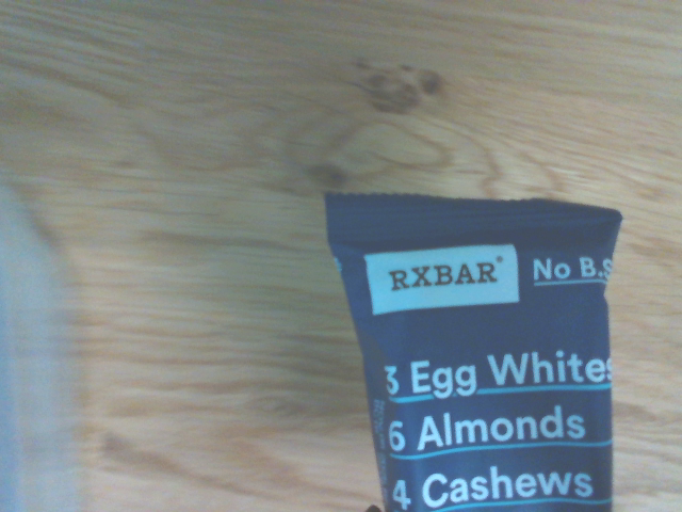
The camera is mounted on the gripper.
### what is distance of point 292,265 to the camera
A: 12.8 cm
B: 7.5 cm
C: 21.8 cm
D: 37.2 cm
C

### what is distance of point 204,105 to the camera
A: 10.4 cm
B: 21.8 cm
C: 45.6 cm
B

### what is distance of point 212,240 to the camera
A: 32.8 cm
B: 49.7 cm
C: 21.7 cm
C

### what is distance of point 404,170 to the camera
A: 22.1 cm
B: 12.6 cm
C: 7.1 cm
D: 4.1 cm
A

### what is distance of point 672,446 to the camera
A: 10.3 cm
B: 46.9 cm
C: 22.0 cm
C

